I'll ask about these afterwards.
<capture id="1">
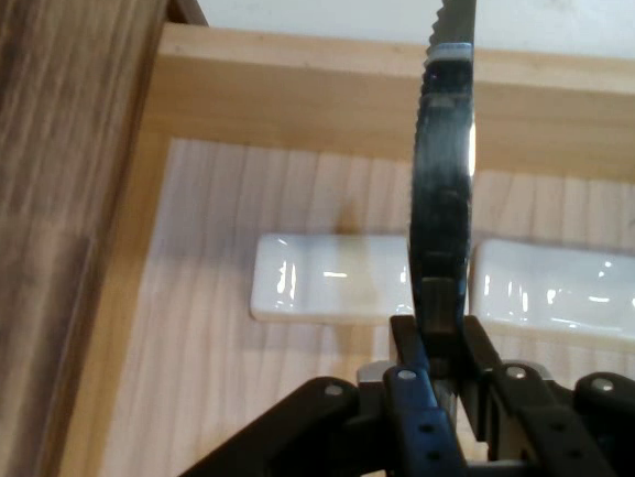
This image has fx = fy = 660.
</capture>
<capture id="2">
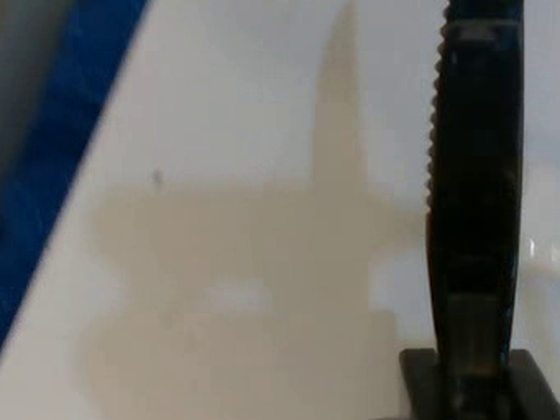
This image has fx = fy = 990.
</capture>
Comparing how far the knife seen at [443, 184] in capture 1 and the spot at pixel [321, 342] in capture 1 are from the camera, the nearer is the knife seen at [443, 184] in capture 1.
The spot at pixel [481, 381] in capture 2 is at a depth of 0.167 m.
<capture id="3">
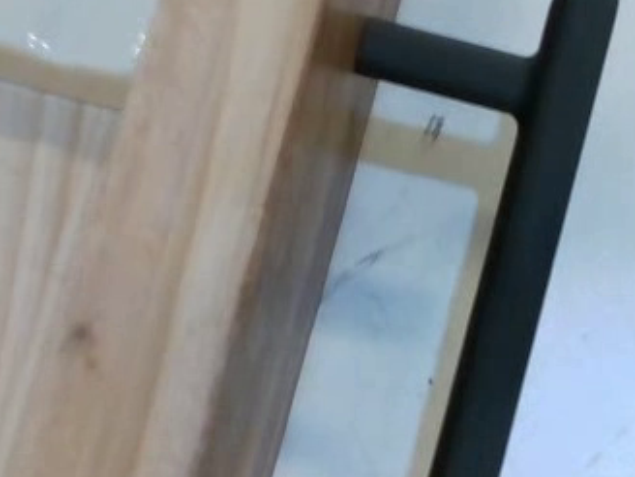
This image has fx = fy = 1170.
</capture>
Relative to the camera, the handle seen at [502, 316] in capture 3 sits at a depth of 0.242 m.
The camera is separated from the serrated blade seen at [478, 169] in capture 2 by 0.157 m.
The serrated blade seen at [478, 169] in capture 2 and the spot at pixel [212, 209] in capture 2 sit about 0.188 m from each other.
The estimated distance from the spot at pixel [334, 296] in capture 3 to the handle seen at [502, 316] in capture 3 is 0.086 m.
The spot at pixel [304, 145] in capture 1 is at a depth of 0.357 m.
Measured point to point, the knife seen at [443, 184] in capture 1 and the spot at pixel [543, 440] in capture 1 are 0.068 m apart.
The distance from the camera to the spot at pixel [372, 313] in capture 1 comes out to 0.318 m.
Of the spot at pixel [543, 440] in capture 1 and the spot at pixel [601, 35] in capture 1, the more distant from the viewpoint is the spot at pixel [601, 35] in capture 1.
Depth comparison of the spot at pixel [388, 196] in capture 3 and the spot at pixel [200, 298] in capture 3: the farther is the spot at pixel [388, 196] in capture 3.
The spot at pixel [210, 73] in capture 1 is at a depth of 0.297 m.
